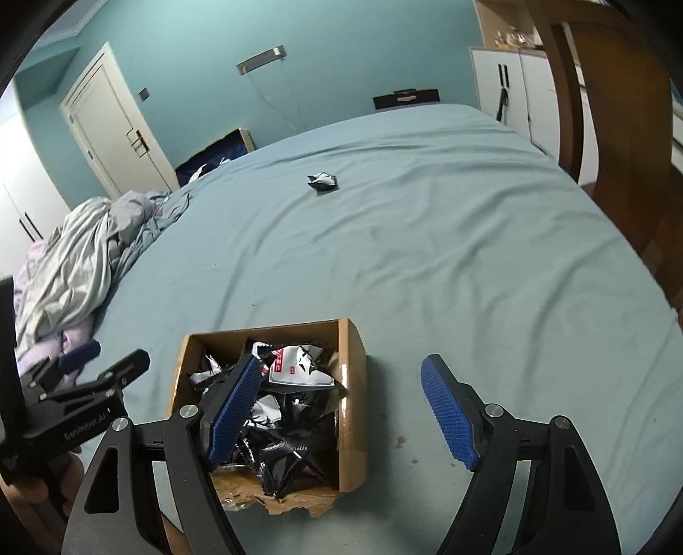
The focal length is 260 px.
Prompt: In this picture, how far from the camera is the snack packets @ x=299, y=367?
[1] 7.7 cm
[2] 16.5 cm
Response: [2]

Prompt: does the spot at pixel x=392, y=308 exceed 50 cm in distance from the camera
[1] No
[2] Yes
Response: [1]

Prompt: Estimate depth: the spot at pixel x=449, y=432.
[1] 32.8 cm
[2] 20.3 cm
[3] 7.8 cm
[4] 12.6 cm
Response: [3]

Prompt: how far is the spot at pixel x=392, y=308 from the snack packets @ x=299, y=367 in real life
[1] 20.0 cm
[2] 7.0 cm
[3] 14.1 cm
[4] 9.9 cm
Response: [3]

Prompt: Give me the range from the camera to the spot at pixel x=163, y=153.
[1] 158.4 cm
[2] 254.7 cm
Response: [1]

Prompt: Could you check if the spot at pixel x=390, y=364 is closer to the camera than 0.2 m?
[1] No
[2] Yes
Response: [1]

